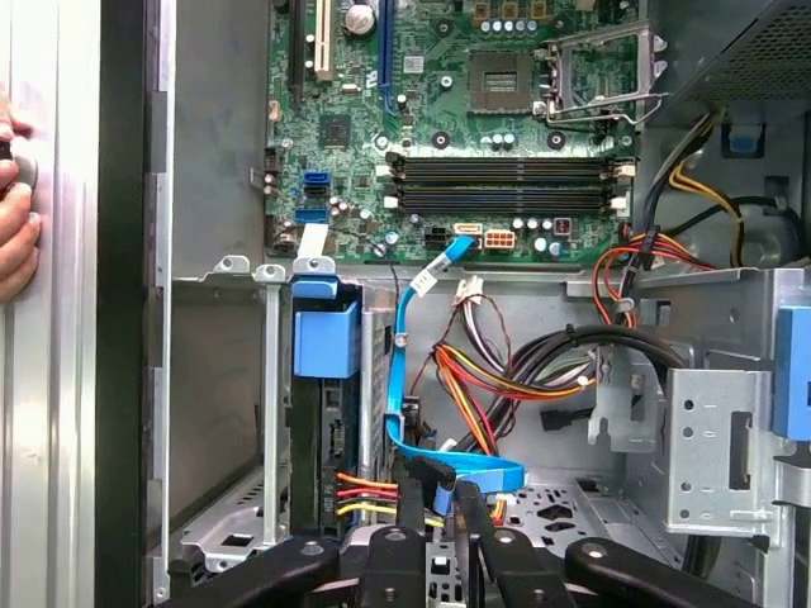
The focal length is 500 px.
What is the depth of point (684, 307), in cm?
24.4
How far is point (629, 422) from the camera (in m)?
0.280
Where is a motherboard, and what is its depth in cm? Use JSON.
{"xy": [415, 136], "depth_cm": 33.1}
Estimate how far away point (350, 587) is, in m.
0.100
